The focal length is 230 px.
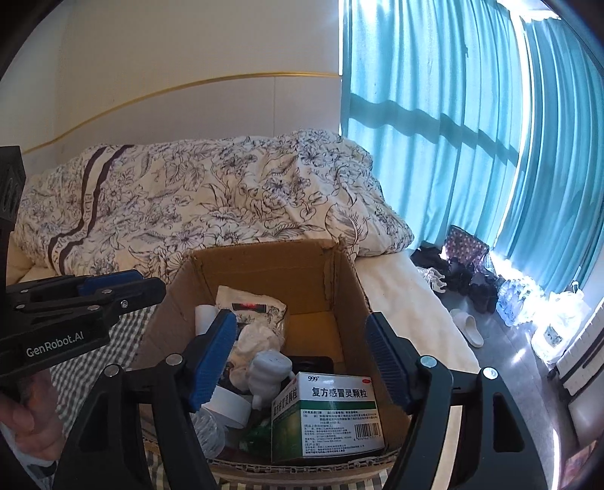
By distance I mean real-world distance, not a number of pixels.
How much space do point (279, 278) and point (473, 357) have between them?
37.2cm

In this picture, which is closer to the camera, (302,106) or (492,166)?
(302,106)

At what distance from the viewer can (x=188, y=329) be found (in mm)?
275

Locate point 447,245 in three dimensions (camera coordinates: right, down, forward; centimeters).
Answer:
(110.5, -5.9, 152.2)

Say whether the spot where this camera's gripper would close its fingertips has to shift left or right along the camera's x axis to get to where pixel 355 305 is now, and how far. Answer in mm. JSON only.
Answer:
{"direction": "right", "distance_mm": 59}

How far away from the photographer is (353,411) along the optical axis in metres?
0.160

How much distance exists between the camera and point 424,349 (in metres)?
0.322

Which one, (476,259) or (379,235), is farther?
(476,259)

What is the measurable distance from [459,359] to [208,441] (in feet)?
1.258

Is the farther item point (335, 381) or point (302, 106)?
point (302, 106)

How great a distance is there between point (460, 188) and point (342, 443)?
1716 millimetres

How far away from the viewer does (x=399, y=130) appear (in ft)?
3.651

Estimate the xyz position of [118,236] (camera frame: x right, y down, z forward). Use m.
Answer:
(-0.522, -0.048, 0.514)

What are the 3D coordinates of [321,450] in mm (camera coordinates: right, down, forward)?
(15, 145, 125)

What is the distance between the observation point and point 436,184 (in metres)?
1.290

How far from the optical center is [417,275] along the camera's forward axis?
497mm

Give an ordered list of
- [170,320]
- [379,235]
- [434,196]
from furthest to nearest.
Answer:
1. [434,196]
2. [379,235]
3. [170,320]

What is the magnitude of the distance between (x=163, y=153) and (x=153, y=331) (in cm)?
74.6

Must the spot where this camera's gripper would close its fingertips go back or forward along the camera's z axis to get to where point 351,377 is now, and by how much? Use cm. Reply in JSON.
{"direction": "forward", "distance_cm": 6.1}

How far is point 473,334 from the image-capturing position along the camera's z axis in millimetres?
962

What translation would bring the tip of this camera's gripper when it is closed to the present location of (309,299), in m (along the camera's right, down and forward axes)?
(0.011, 0.040, 0.248)

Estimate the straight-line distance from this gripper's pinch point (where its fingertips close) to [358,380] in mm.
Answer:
113

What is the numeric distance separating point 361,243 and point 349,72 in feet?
3.400

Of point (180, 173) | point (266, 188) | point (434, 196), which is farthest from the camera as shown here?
point (434, 196)

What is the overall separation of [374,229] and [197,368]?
449 mm

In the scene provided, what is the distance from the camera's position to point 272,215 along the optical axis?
502mm

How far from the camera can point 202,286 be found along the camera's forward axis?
0.333 meters
